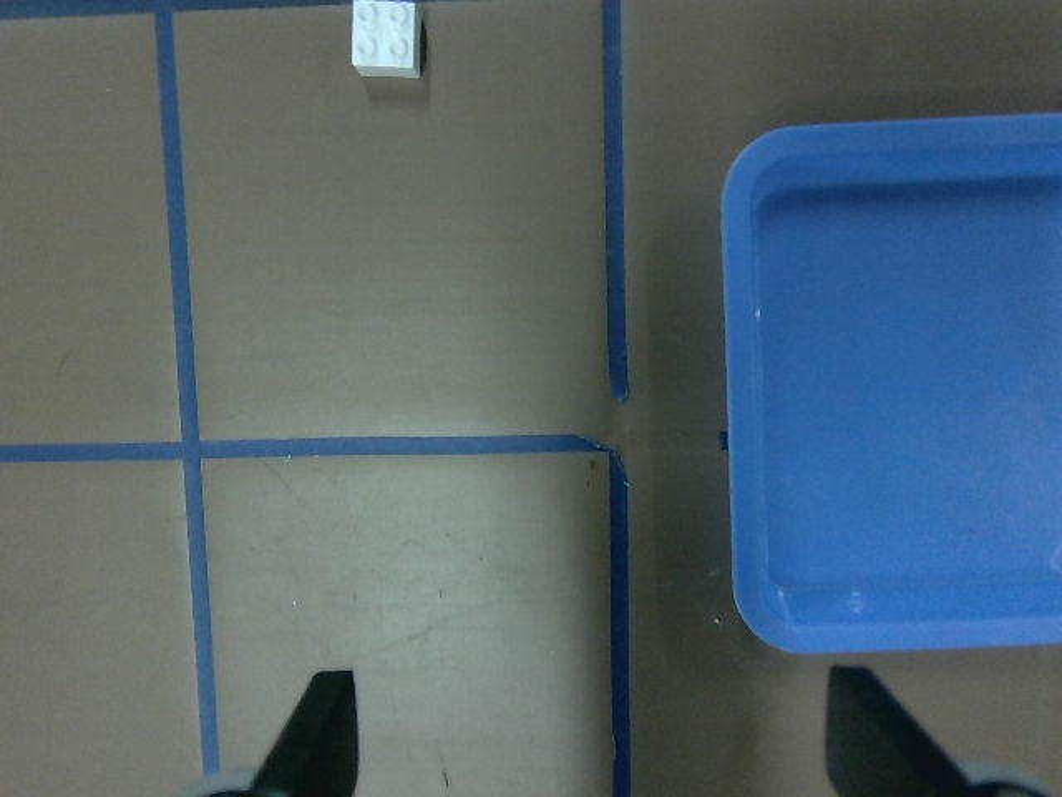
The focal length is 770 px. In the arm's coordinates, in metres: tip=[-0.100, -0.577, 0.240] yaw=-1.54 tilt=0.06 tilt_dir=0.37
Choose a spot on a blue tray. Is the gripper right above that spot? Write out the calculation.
Blue tray: at (893, 248)
Spot straight below the gripper: (571, 476)
Error right in the picture ≈ 0.174 m
Error up in the picture ≈ 0.122 m
Picture right, in the arm's axes = (cos(yaw), sin(yaw)) = (cos(-1.54), sin(-1.54)) = (0.031, -1.000)
Picture up, in the arm's axes = (-sin(yaw), cos(yaw)) = (1.000, 0.031)
Move = error right · picture right + error up · picture up = 0.174 · (0.031, -1.000) + 0.122 · (1.000, 0.031) = (0.127, -0.170) m
Goal = tip + move = (-0.100, -0.577) + (0.127, -0.170) = (0.027, -0.747) m
Distance to move = √(0.127² + (-0.170)²) = 0.212 m
Lined up (within 0.02 m)? 0.212 ≥ 0.02, so no
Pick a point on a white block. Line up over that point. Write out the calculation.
White block: at (385, 37)
Spot straight below the gripper: (571, 476)
Error right in the picture ≈ -0.091 m
Error up in the picture ≈ 0.233 m
Picture right, in the arm's axes = (cos(yaw), sin(yaw)) = (cos(-1.54), sin(-1.54)) = (0.031, -1.000)
Picture up, in the arm's axes = (-sin(yaw), cos(yaw)) = (1.000, 0.031)
Move = error right · picture right + error up · picture up = -0.091 · (0.031, -1.000) + 0.233 · (1.000, 0.031) = (0.230, 0.098) m
Goal = tip + move = (-0.100, -0.577) + (0.230, 0.098) = (0.130, -0.479) m
Distance to move = √(0.230² + 0.098²) = 0.250 m
Lined up before moving (within 0.02 m)? 0.250 ≥ 0.02, so no
